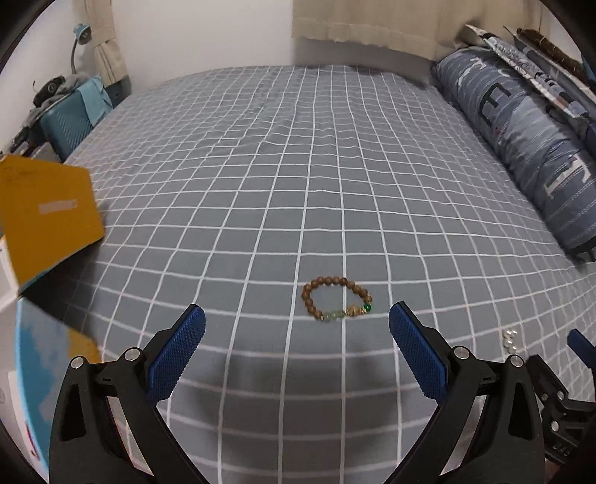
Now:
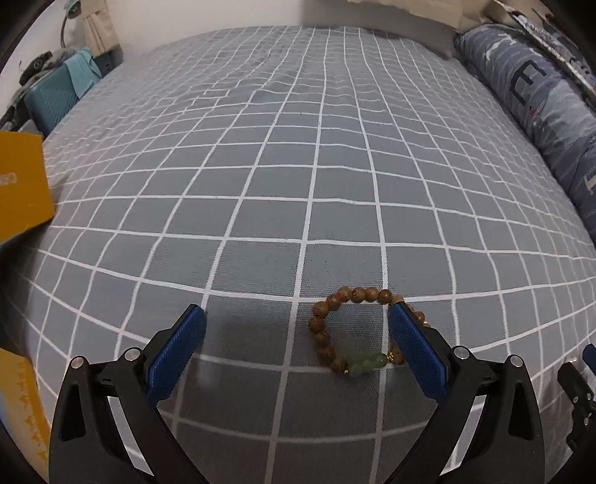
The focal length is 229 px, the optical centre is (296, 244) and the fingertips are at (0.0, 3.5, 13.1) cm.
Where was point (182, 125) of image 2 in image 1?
[207, 171]
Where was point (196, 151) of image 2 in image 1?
[224, 195]
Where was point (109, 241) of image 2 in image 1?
[171, 256]
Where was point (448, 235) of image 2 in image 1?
[388, 247]
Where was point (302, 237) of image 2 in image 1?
[298, 249]
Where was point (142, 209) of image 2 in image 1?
[194, 235]
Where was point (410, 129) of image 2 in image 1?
[376, 170]
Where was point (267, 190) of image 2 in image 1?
[275, 224]
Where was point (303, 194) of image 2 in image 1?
[298, 226]
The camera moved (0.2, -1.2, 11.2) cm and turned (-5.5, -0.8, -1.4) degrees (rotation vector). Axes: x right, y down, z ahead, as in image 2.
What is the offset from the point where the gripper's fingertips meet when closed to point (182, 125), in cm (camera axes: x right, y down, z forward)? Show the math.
Same point in image 1: (207, 171)
Lens distortion: too large to triangulate
Estimated depth: about 23.7 cm
Right of the camera: about -14.6 cm
Down from the camera: about -15.1 cm
Offset = (right, down, depth) - fingertips = (-14.6, -15.1, 23.7) - (0.0, 3.5, 13.1) = (-14.6, -18.6, 10.6) cm
Between the fingers? no
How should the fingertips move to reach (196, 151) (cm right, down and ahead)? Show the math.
Same point in image 1: (224, 195)
Lens distortion: too large to triangulate
Estimated depth: about 19.9 cm
Right of the camera: about -10.0 cm
Down from the camera: about -9.3 cm
Offset = (right, down, depth) - fingertips = (-10.0, -9.3, 19.9) - (0.0, 3.5, 13.1) = (-10.0, -12.8, 6.8) cm
Between the fingers? no
